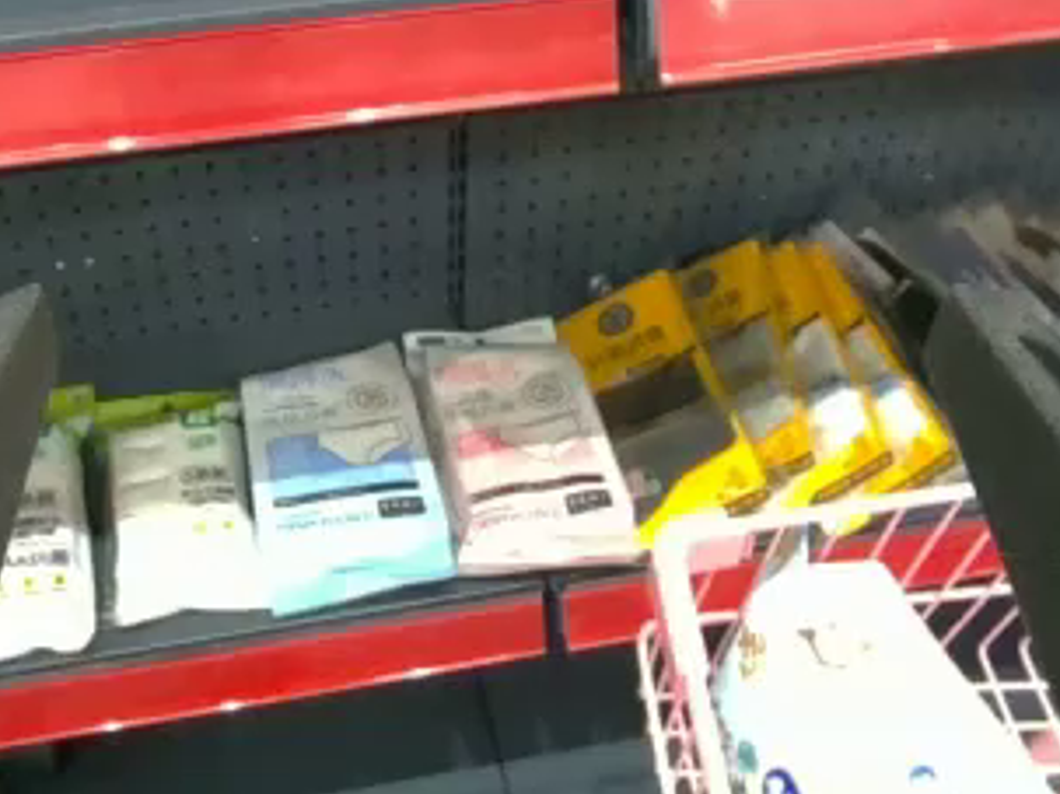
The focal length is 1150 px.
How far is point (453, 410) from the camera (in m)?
0.775
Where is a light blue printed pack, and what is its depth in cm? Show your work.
Location: (351, 519)
Opposite edges: (253, 499), (427, 458)
Size in the image = sqrt((427 - 253)^2 + (499 - 458)^2) = 179 px
True size ≈ 11.4 cm
Depth = focal length * true size / size in the image = 1150 * 11.4 / 179 = 73.2 cm
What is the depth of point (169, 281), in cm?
83.2
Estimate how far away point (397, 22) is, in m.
0.433
